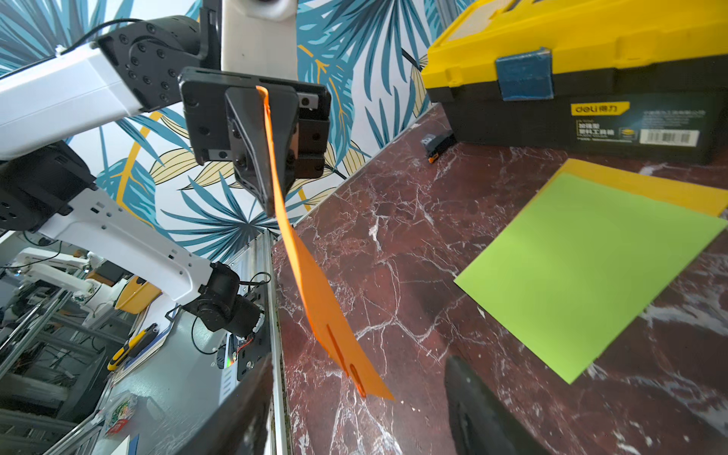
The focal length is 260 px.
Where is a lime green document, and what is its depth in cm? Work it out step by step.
Position in the image: (592, 250)
Edge pixels: (511, 333), (645, 197)
Apparent size = √((645 − 511)² + (333 − 197)²) = 191 px
Actual size ≈ 20.9 cm
Depth = focal length × actual size / apparent size = 260 × 20.9 / 191 = 28.5 cm
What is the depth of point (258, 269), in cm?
66.5
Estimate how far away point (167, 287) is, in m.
0.400
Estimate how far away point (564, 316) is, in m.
0.266
